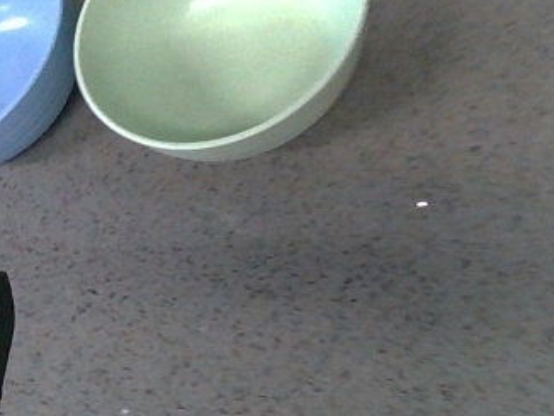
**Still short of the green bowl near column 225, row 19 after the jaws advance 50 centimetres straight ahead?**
No.

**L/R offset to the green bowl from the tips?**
0.6 centimetres left.

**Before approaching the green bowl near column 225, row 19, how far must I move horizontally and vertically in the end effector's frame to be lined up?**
0.6 centimetres left / 4.9 centimetres down.

